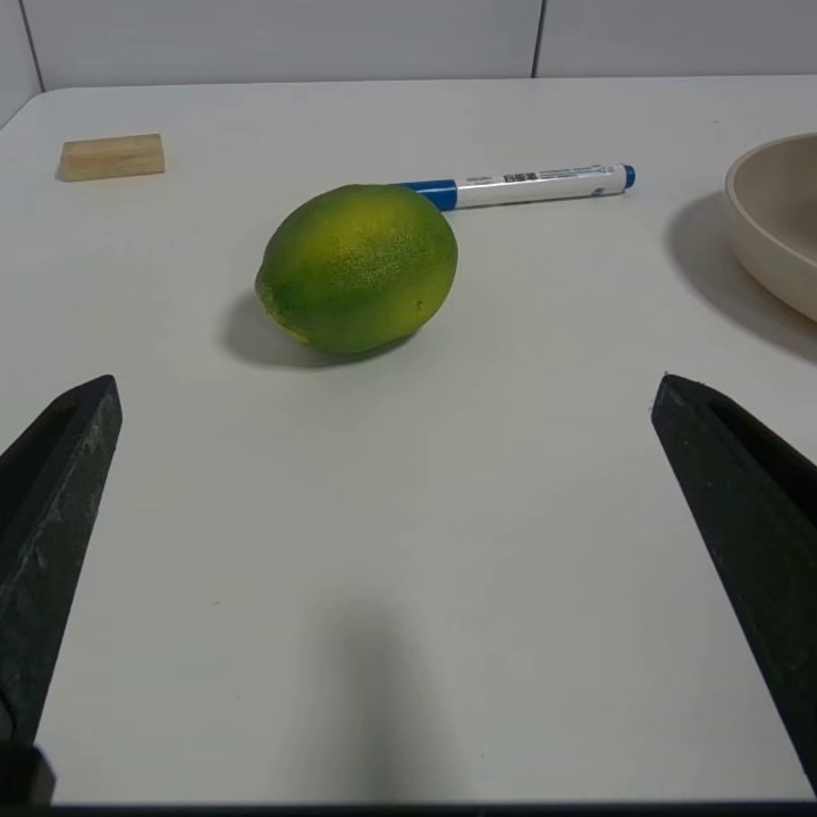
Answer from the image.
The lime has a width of 8.1 centimeters.
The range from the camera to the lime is 28.5 centimeters.
